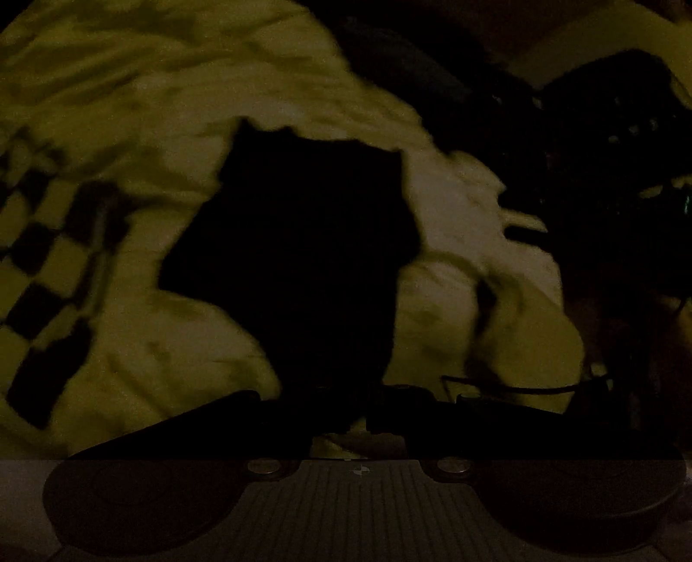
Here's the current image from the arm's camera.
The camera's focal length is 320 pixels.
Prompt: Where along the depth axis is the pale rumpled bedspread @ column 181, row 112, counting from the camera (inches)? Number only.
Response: 11.8

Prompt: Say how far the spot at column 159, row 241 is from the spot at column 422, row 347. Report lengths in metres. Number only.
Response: 0.320

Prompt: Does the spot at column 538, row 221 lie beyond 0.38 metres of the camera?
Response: yes

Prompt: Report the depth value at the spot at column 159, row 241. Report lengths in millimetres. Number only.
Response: 270

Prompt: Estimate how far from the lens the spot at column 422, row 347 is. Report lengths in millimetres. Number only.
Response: 393

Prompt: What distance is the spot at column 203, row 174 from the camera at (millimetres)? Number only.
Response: 311

